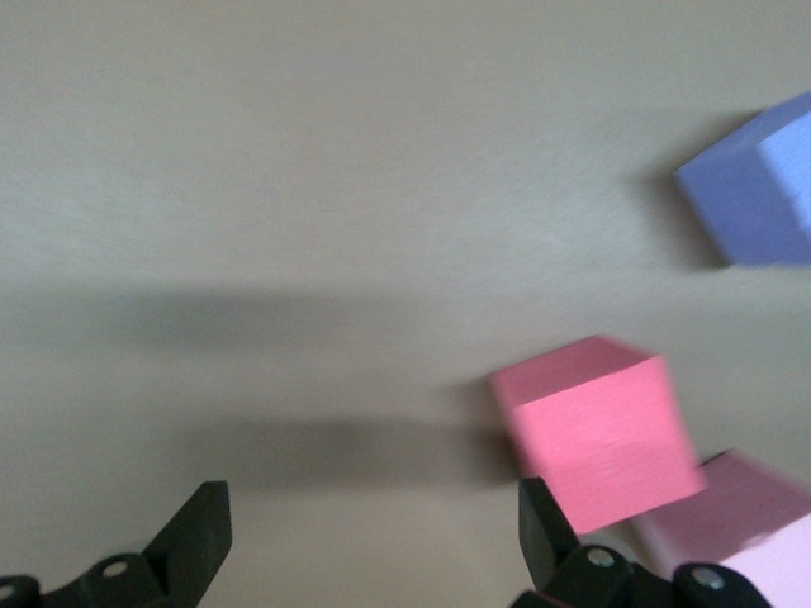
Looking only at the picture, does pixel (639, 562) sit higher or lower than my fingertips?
lower
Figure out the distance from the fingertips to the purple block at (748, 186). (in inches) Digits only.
7.7
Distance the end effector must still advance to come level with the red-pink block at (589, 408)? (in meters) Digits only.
0.040
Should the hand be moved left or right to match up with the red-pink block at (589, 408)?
right
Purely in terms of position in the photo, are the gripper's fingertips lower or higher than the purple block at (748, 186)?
lower
